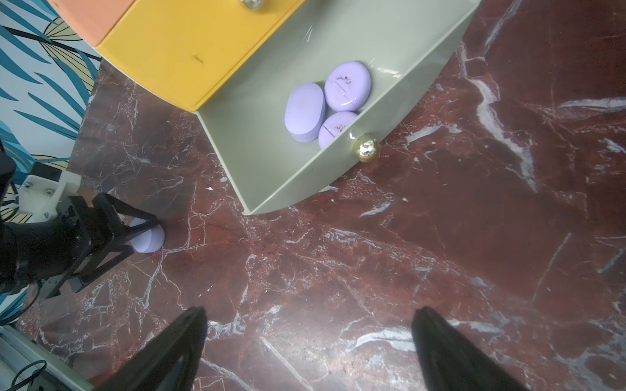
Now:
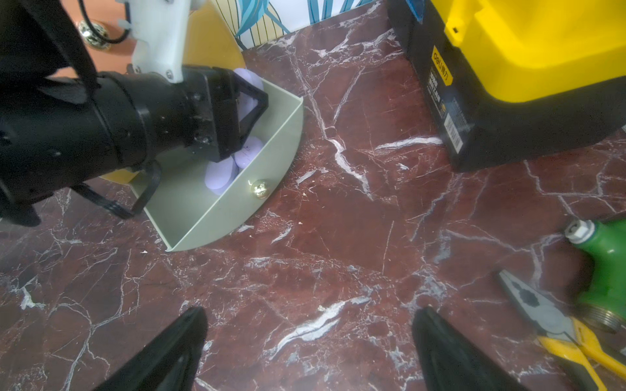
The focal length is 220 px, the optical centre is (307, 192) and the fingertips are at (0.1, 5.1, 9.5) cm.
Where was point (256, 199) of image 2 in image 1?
[355, 160]
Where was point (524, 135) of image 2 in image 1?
out of view
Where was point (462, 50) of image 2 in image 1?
out of view
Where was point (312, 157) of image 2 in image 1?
[436, 104]
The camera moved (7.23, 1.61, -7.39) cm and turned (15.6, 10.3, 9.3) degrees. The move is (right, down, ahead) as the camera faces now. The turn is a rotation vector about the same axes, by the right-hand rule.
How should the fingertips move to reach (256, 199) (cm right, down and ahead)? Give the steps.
Same point in image 1: (355, 160)
Lens distortion: small
Without the rotation = (355, 160) rotated by (-15.6, -10.3, -9.3) degrees = (314, 216)
Disparity in x = 314 - 256 = 58 px
Pixels from centre = 314 - 307 = 7 px
Depth = (focal length * move right - pixels from centre * move ahead) / disparity = (220 * 7.23 - 7 * (-7.39)) / 58 = (1590.6 - (-51.73)) / 58 = 1642.33 / 58 = 28.3 cm
Right of the camera = (x - centre x) * depth / focal length = (256 - 307) * 28.3 / 220 = -6.6 cm
Down from the camera = (y - centre y) * depth / focal length = (199 - 192) * 28.3 / 220 = 0.9 cm
From the fingertips = (right, down, depth) - fingertips = (-6.6, 0.9, 28.3) - (0.1, 5.1, 9.5) = (-6.7, -4.2, 18.8) cm
Between the fingers? no
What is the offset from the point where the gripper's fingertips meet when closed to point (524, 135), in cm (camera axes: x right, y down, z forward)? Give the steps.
Same point in image 1: out of view, so can't triangulate
Estimated depth ≈ 20.0 cm
Right of the camera ≈ 19.8 cm
Down from the camera ≈ -4.9 cm
From the fingertips = (right, down, depth) - fingertips = (19.8, -4.9, 20.0) - (0.1, 5.1, 9.5) = (19.7, -10.0, 10.5) cm
Between the fingers? no
